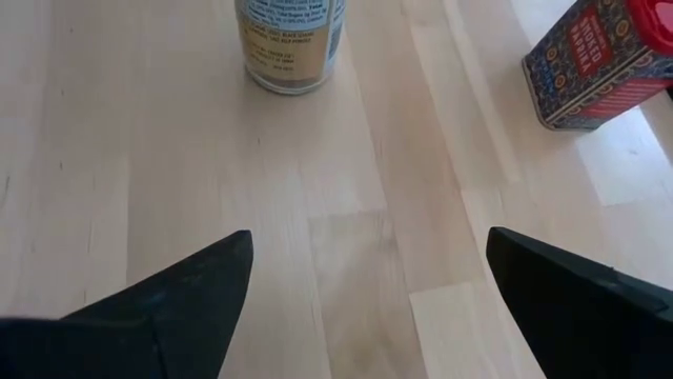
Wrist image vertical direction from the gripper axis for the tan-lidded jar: Up.
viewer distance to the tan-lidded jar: 17.2 cm.
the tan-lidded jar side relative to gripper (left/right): Left.
